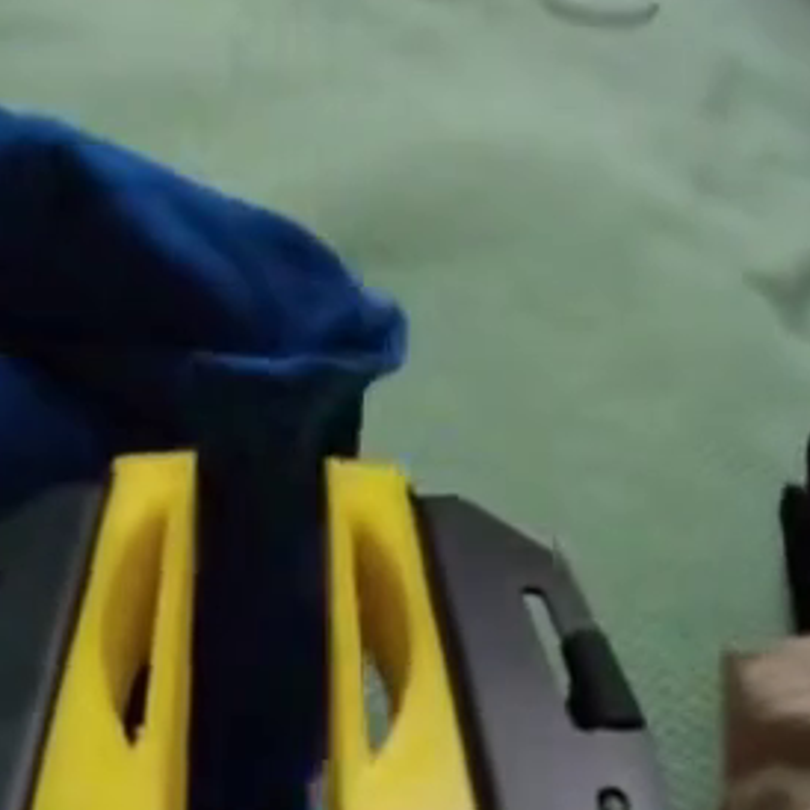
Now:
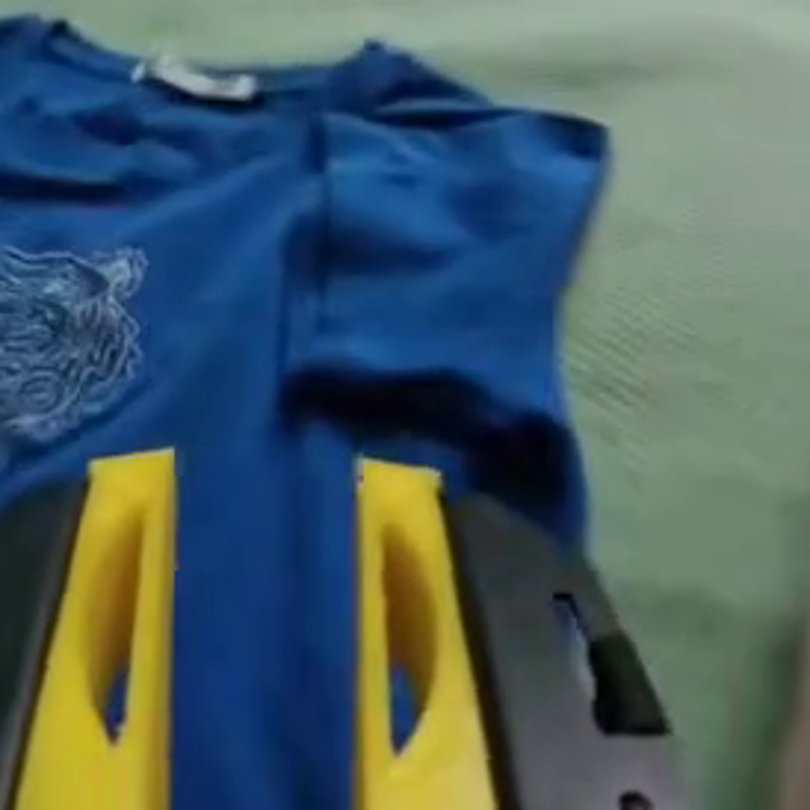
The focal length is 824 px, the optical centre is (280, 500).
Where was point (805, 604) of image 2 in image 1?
out of view
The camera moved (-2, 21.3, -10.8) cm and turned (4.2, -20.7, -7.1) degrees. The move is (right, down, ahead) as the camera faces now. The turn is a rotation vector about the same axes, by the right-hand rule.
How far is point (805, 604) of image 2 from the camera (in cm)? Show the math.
In image 1: out of view, so can't triangulate
Estimated depth ≈ 28.7 cm
